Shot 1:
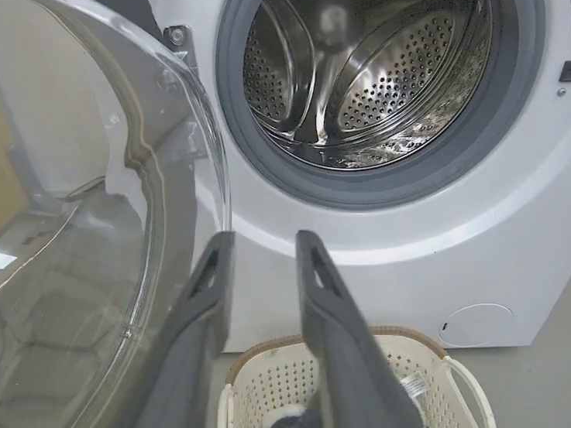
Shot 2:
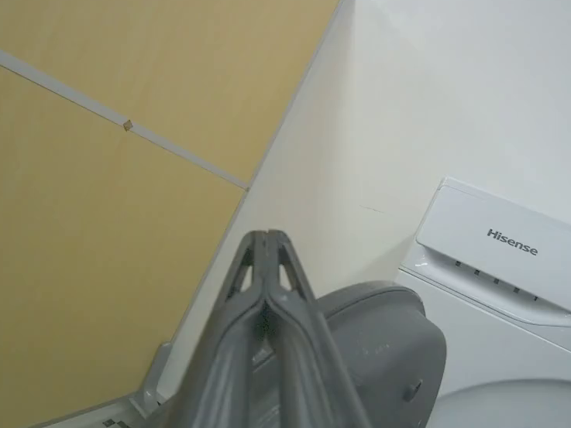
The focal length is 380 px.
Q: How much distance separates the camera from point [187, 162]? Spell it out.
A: Eight hundred eighty-nine millimetres
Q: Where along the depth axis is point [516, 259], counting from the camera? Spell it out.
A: Four hundred forty-seven millimetres
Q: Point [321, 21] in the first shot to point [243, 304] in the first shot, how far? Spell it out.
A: Five hundred forty-four millimetres
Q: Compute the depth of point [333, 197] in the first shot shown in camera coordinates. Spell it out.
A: Four hundred ninety-two millimetres
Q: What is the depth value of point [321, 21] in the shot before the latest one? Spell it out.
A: Seven hundred twenty-two millimetres
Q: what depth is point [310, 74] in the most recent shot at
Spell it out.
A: One thousand one hundred fifty-two millimetres
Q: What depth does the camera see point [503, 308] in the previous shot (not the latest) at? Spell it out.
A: Five hundred eighty-eight millimetres
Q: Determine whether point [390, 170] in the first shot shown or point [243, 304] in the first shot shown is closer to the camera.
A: Point [390, 170] in the first shot shown
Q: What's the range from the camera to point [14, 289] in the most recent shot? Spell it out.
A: Six hundred fifty-six millimetres
